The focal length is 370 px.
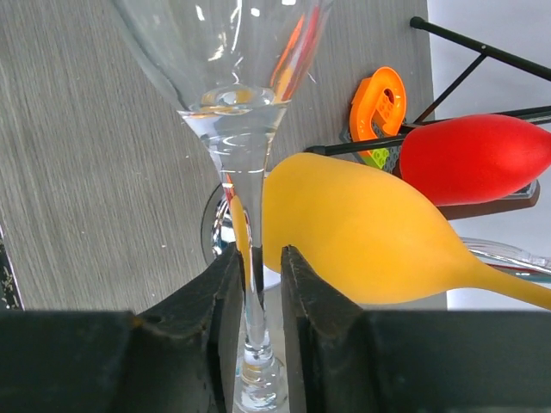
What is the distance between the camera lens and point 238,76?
0.097m

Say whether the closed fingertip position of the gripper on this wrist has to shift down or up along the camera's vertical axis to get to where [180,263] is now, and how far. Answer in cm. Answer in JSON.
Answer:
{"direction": "down", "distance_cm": 4.3}

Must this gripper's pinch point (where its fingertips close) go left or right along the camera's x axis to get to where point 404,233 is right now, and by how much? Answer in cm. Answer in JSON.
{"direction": "right", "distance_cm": 6.6}

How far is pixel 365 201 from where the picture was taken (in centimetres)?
18.4

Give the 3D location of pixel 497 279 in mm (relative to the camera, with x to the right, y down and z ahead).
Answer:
(95, 31, 159)

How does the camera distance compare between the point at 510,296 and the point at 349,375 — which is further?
the point at 510,296

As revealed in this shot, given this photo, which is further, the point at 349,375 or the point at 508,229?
the point at 508,229

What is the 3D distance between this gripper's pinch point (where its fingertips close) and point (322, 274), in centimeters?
5.5

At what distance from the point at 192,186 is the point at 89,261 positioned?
12.4cm

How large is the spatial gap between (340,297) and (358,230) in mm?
93

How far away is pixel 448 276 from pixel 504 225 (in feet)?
2.105

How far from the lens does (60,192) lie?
0.314 m

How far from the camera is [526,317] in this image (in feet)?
0.114

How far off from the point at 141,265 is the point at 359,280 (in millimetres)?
251

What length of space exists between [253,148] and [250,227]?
2.5cm

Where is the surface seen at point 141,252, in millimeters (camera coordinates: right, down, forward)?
(-132, 45, 363)

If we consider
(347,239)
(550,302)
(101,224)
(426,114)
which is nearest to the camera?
(550,302)

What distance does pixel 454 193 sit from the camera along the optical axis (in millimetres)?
322

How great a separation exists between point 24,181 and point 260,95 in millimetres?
281

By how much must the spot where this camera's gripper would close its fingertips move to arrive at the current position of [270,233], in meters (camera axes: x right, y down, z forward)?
(0.003, -0.002, 0.065)

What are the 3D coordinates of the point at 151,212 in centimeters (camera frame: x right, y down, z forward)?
(-12.4, 0.6, 36.7)

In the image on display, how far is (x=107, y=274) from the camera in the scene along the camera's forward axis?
1.123 feet

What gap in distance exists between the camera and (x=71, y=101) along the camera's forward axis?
1.036 feet

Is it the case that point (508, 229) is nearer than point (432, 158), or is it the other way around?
point (432, 158)

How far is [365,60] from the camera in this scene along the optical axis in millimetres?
575

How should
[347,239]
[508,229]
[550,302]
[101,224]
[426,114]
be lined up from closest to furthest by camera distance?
[550,302], [347,239], [101,224], [426,114], [508,229]

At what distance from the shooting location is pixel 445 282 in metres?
0.171
